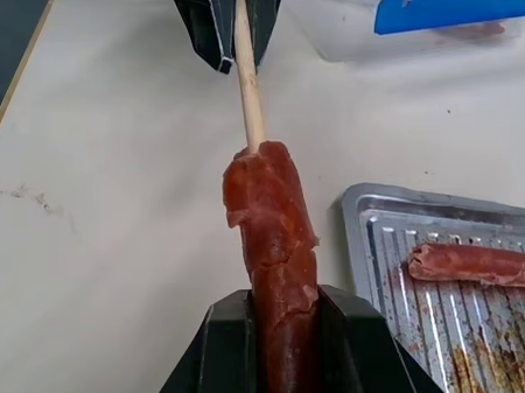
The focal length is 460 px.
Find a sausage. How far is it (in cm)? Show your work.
Position in the image: (431, 261)
Edge pixels: (496, 283), (499, 249)
Size in the image = √((499 - 496)² + (283 - 249)²) = 34 px
Physical size ≈ 1.7 cm
Distance = focal length · physical size / size in the image = 460 · 1.7 / 34 = 23.0 cm
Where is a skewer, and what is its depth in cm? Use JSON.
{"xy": [244, 49], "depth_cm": 12.4}
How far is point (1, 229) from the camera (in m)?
0.204
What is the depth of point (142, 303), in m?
0.202
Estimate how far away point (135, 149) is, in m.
0.247
